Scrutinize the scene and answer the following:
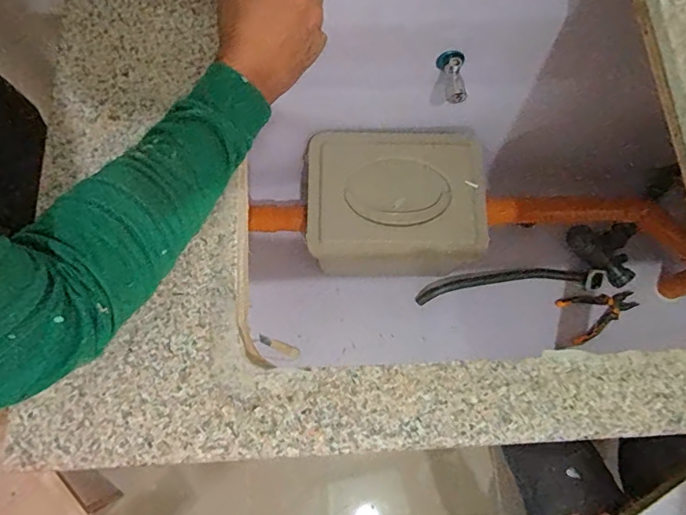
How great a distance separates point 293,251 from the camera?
46.00 inches

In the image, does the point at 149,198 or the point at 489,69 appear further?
the point at 489,69

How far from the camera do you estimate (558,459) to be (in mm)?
883

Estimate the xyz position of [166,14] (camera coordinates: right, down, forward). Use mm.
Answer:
(-179, -245, 480)

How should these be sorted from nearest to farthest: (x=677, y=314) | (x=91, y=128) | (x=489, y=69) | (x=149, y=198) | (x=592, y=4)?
(x=149, y=198) < (x=91, y=128) < (x=592, y=4) < (x=489, y=69) < (x=677, y=314)

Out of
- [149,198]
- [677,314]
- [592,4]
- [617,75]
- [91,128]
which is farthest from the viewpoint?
[677,314]

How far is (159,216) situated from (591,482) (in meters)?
0.872

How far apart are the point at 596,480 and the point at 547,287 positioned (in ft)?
1.454

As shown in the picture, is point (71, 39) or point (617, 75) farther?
point (617, 75)

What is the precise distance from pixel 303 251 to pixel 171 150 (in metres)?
0.809

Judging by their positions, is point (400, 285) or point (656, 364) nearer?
point (656, 364)

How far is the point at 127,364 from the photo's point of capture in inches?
15.15

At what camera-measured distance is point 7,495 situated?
0.954 meters

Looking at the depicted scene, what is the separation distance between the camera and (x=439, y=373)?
0.385 meters

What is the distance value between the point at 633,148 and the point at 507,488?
0.825m

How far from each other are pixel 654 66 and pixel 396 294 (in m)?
0.721

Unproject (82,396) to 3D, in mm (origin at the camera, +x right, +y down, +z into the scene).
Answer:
(-207, 110, 376)

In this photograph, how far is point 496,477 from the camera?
116.2 cm

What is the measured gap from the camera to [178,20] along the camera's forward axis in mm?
479

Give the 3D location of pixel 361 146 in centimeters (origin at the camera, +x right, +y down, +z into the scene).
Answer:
(3.6, -21.9, 93.5)

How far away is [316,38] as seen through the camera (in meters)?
0.440

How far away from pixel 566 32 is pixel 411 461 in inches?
38.25

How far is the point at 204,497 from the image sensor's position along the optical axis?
1143 mm
